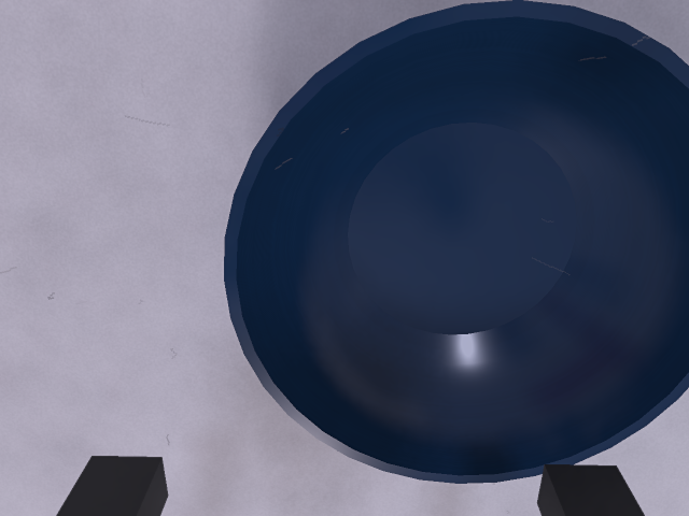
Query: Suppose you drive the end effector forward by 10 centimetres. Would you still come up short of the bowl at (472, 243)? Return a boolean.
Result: false
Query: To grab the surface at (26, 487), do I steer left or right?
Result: left
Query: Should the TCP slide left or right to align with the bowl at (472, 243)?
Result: right
